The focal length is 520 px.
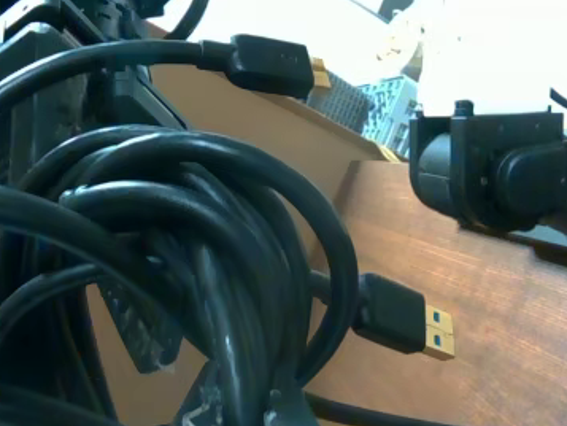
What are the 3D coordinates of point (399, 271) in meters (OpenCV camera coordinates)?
(0.137, 0.069, 0.623)

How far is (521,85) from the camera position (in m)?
0.297

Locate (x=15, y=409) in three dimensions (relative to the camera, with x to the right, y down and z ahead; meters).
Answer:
(-0.060, 0.044, 0.111)

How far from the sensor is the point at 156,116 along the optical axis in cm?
19.2

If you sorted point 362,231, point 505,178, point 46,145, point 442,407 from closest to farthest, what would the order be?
1. point 46,145
2. point 505,178
3. point 442,407
4. point 362,231

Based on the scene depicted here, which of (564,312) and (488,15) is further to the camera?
(564,312)

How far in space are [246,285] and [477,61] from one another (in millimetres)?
251

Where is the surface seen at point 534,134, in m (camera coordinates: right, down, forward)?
(0.141, -0.045, 0.297)

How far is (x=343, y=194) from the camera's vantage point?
865mm

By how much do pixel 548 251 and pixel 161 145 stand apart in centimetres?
41.0

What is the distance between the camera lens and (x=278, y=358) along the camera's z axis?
93 mm

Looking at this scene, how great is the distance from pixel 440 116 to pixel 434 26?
0.054 m

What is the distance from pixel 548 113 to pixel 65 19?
10.22 inches

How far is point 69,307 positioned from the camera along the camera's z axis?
126 mm

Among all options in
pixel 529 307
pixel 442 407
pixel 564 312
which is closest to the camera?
pixel 564 312

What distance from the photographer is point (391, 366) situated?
564mm

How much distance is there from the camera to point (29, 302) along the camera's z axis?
0.113 meters

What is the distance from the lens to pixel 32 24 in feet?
0.487

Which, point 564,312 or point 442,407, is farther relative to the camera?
point 442,407

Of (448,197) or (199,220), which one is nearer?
(199,220)

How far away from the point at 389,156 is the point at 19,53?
0.732 meters

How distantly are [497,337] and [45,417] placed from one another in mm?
409

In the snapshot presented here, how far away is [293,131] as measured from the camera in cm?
85.5
